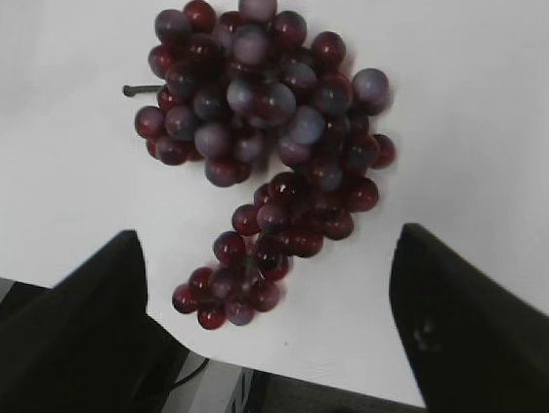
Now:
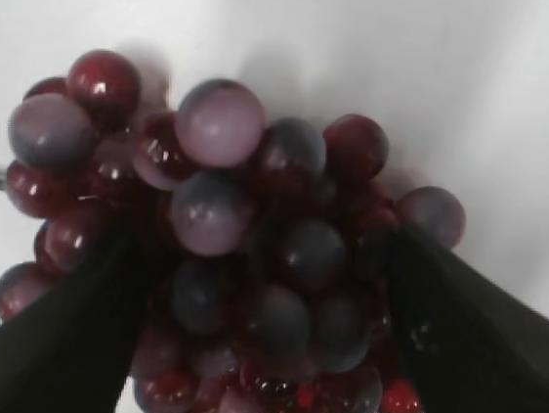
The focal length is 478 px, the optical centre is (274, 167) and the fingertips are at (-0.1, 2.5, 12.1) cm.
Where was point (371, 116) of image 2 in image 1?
[336, 32]
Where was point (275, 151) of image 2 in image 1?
[279, 18]
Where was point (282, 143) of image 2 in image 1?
[282, 15]
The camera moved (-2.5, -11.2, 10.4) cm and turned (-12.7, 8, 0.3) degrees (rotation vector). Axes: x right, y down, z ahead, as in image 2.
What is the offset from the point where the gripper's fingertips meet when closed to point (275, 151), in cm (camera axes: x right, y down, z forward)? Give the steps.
Match in image 1: (279, 18)
Lens distortion: small
Corrected for the turn = (279, 18) rotated by (12.7, -8, -0.3) degrees = (207, -111)
Parallax in y = -111 − 151 = -262 px
Pixels from centre = -111 − 167 = -278 px
Depth = (focal length × move down − pixels from centre × move ahead) / parallax = (478 × (-11.2) − (-278) × 10.4) / (-262) = (-5353.6 − (-2891.2)) / (-262) = -2462.4 / (-262) = 9.4 cm
Right of the camera = (x − centre x) × depth / focal length = (275 − 274) × 9.4 / 478 = 0.0 cm
Down from the camera = (y − centre y) × depth / focal length = (151 − 167) × 9.4 / 478 = -0.3 cm
Offset = (right, down, depth) − fingertips = (0.0, -0.3, 9.4) − (-0.1, 2.5, 12.1) = (0.1, -2.8, -2.7) cm
Between the fingers? no
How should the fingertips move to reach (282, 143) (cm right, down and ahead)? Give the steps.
Match in image 1: (282, 15)
Lens distortion: small
Corrected for the turn = (282, 15) rotated by (12.7, -8, -0.3) degrees = (211, -115)
Parallax in y = -115 − 143 = -258 px
Pixels from centre = -115 − 167 = -282 px
Depth = (focal length × move down − pixels from centre × move ahead) / parallax = (478 × (-11.2) − (-282) × 10.4) / (-258) = (-5353.6 − (-2932.8)) / (-258) = -2420.8 / (-258) = 9.4 cm
Right of the camera = (x − centre x) × depth / focal length = (282 − 274) × 9.4 / 478 = 0.2 cm
Down from the camera = (y − centre y) × depth / focal length = (143 − 167) × 9.4 / 478 = -0.5 cm
Offset = (right, down, depth) − fingertips = (0.2, -0.5, 9.4) − (-0.1, 2.5, 12.1) = (0.3, -3.0, -2.7) cm
Between the fingers? no
